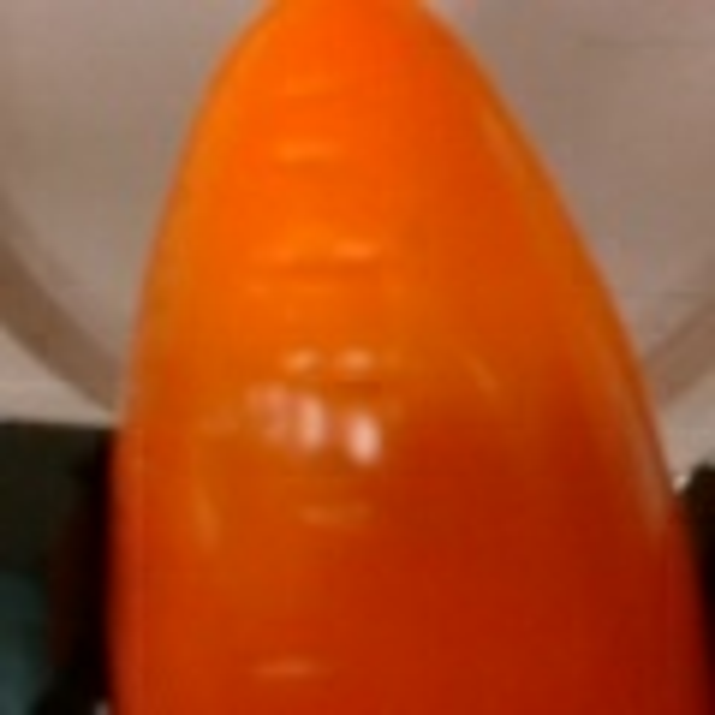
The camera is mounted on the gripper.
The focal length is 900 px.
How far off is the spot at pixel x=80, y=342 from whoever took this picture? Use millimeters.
It's roughly 123 mm from the lens.
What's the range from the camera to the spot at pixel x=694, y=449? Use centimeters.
Looks like 11 cm.
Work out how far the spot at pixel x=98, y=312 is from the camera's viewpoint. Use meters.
0.12 m.
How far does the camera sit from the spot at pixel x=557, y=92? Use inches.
I'd estimate 4 in.
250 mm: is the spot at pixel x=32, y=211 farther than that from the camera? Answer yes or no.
no
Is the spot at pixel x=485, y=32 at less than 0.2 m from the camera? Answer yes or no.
yes
